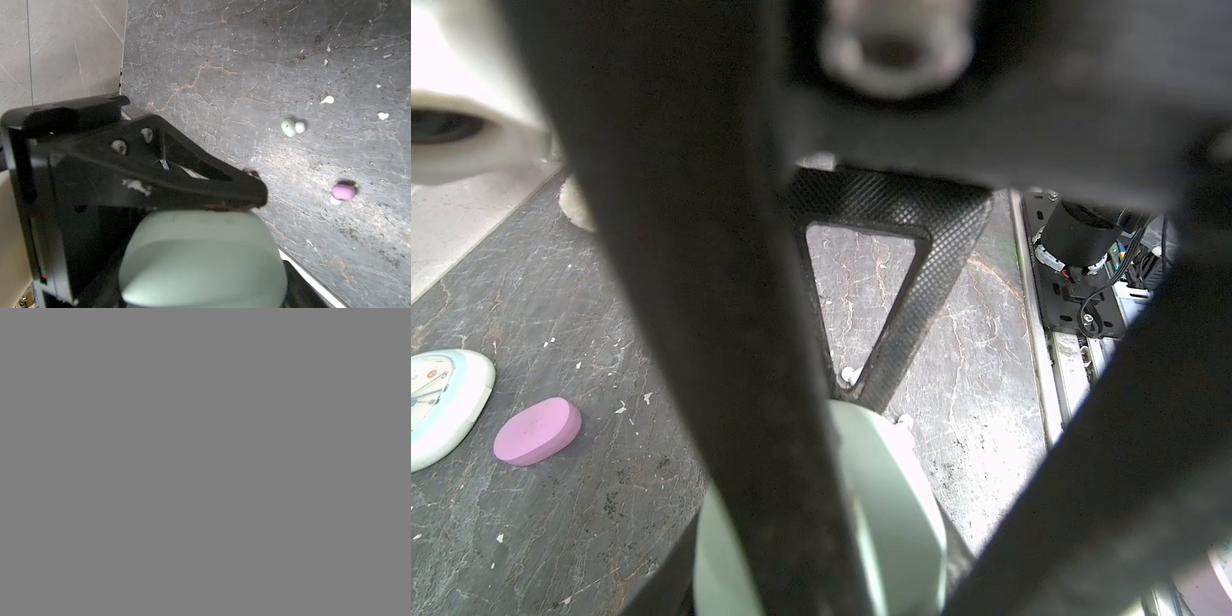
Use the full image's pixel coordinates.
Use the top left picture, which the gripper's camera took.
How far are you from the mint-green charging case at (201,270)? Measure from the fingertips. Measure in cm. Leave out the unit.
2.1
